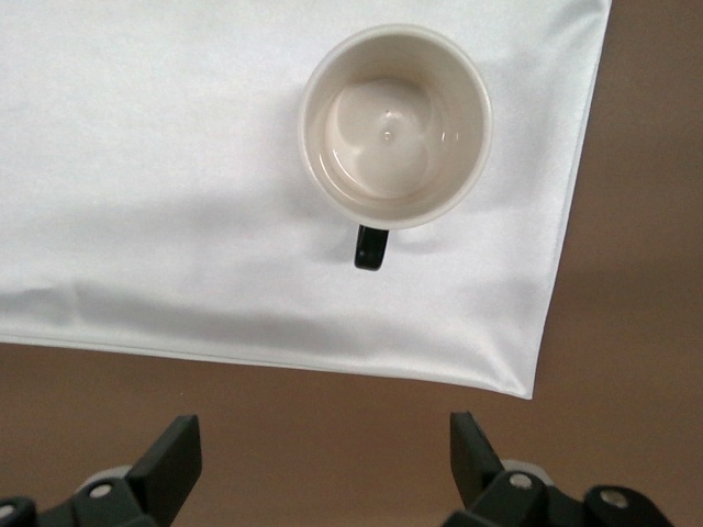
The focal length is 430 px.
Question: Forward distance along the gripper's axis, fingertips to the mug at <395, 132>?
[A] 5 inches
[B] 10 inches
Answer: [A] 5 inches

Question: how much to move the arm left or right and up or down so it lines up with the mug at <395, 132>
[A] right by 2 inches, then down by 5 inches
[B] left by 2 inches, then up by 5 inches
[C] left by 2 inches, then down by 5 inches
[D] right by 2 inches, then up by 5 inches
Answer: [D] right by 2 inches, then up by 5 inches

